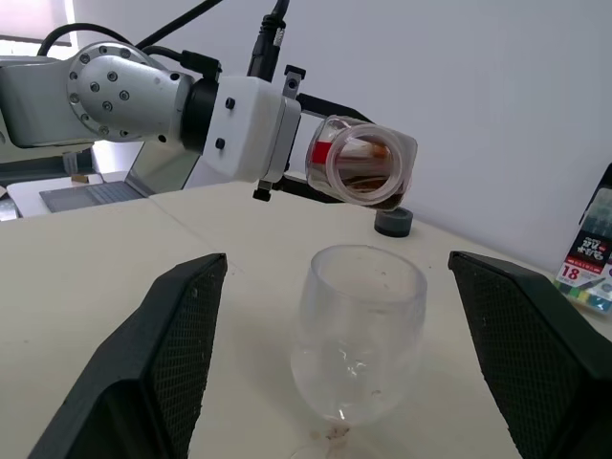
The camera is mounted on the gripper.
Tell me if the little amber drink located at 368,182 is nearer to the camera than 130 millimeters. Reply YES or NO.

NO

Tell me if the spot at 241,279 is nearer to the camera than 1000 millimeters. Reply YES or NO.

YES

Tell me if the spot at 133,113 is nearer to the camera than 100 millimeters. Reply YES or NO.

NO

